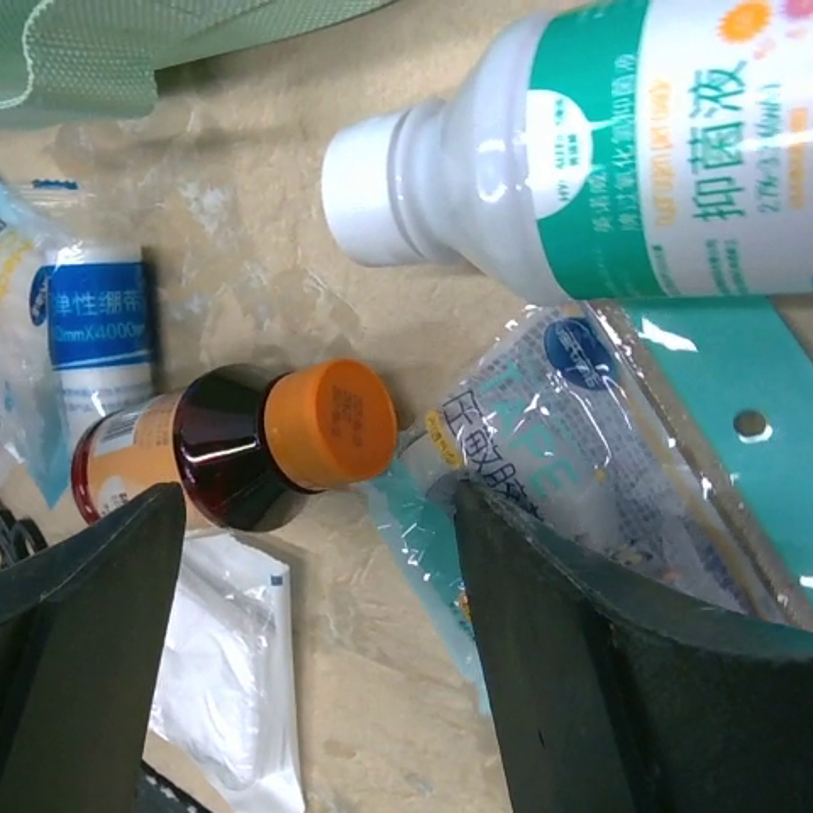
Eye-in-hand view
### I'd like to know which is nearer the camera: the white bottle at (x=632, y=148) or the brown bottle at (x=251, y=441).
the white bottle

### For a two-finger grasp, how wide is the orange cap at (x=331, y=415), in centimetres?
3.0 cm

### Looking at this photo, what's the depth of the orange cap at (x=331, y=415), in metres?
0.138 m

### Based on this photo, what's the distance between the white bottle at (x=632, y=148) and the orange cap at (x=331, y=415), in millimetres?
75 mm

